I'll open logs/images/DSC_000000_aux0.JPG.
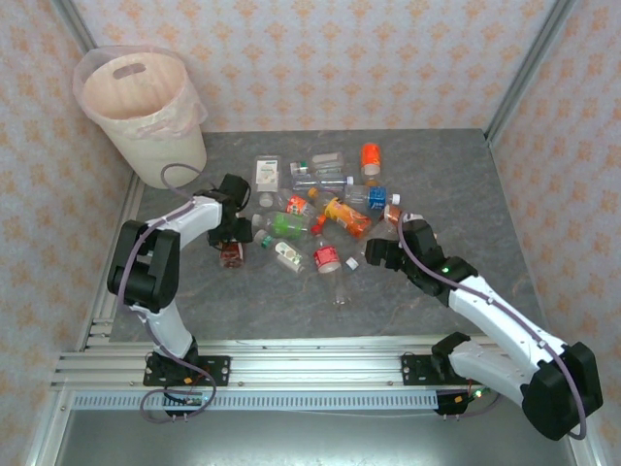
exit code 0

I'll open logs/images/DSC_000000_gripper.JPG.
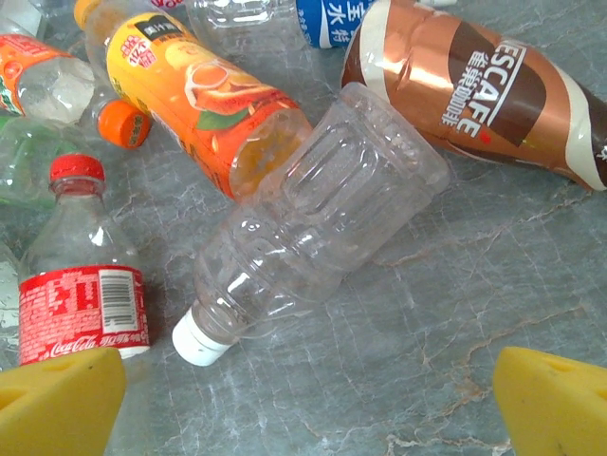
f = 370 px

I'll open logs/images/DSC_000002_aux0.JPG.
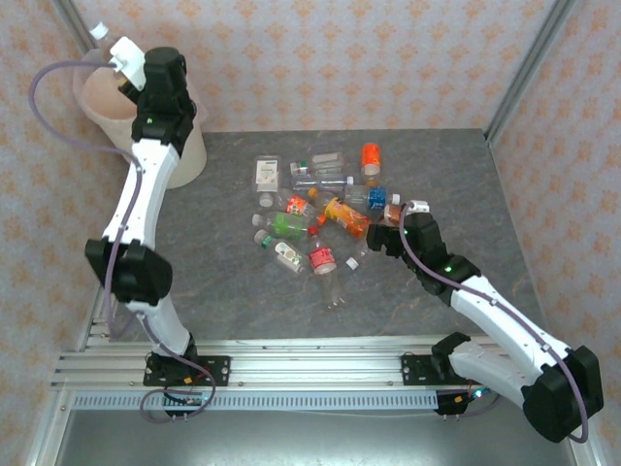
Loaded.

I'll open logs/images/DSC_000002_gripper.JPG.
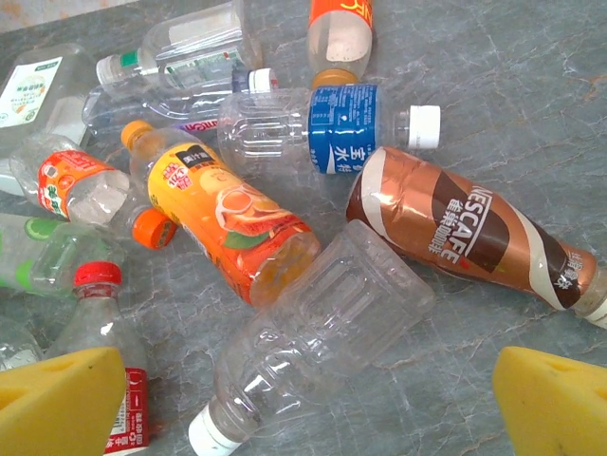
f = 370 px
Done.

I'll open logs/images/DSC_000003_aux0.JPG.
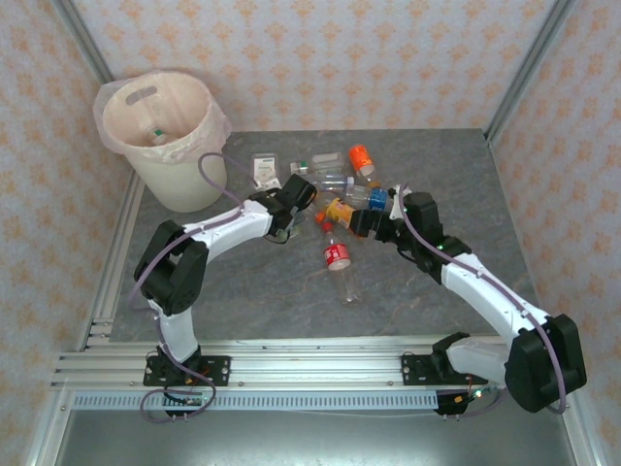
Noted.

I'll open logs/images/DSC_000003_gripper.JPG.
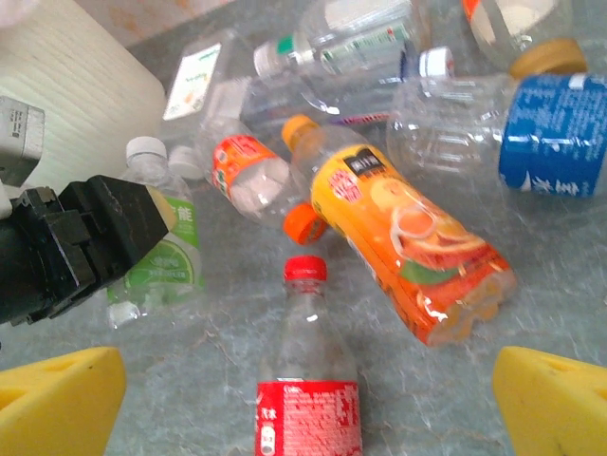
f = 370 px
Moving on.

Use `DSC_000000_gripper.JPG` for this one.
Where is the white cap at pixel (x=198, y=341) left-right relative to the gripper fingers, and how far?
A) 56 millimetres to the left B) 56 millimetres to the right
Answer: A
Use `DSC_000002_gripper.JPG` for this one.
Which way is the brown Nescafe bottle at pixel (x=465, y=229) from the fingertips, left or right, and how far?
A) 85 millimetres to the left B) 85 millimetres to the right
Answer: B
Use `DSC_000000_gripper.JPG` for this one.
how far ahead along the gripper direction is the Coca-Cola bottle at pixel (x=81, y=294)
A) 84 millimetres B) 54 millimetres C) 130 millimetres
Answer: A
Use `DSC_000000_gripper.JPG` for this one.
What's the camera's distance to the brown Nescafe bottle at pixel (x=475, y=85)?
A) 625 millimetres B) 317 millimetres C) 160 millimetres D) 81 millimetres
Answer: C
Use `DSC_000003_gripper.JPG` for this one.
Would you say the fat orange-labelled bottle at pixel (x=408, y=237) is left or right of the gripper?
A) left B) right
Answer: B
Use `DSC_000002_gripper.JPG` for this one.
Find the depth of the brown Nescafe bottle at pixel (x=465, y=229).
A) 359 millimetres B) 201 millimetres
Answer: B
